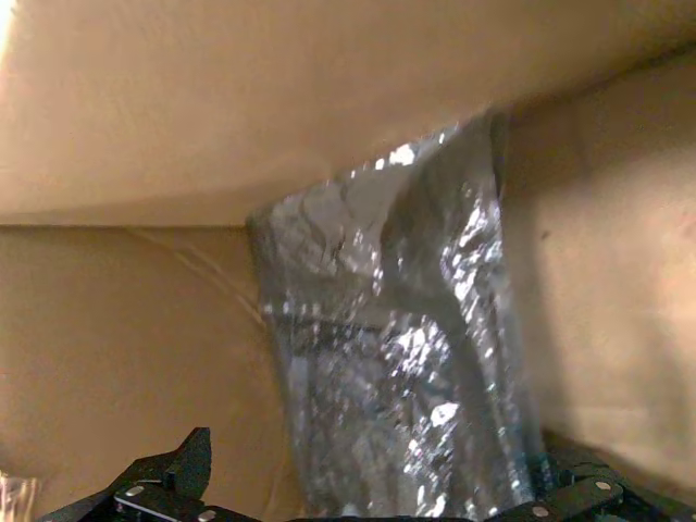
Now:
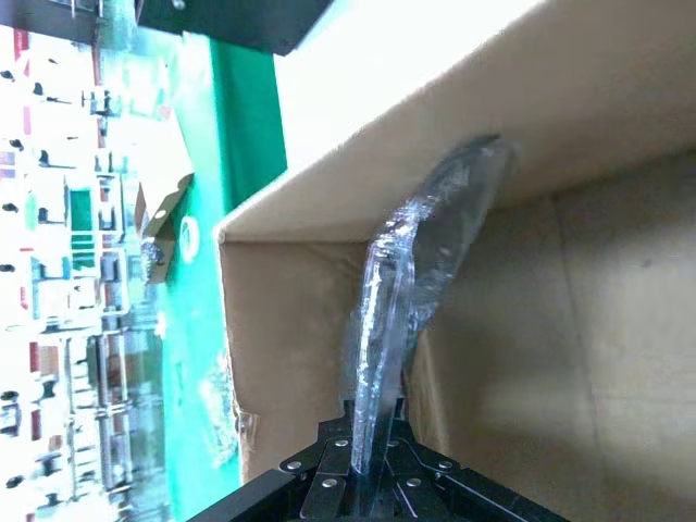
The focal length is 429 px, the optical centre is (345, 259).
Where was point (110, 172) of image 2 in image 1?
out of view
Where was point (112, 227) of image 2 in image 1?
out of view
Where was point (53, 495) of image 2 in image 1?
out of view
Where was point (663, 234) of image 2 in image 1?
[563, 196]
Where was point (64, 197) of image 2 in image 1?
out of view
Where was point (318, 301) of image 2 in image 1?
[144, 306]
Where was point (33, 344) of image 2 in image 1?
out of view
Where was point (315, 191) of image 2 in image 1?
[65, 131]
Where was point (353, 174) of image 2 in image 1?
[106, 94]
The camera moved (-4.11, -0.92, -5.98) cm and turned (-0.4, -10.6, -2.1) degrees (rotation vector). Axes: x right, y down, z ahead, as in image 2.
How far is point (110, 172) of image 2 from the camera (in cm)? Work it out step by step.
Same point in image 1: out of view, so can't triangulate
Depth by eye ≈ 641.6 cm
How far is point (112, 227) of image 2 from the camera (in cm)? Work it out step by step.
Same point in image 1: out of view, so can't triangulate
Depth by eye ≈ 619.7 cm
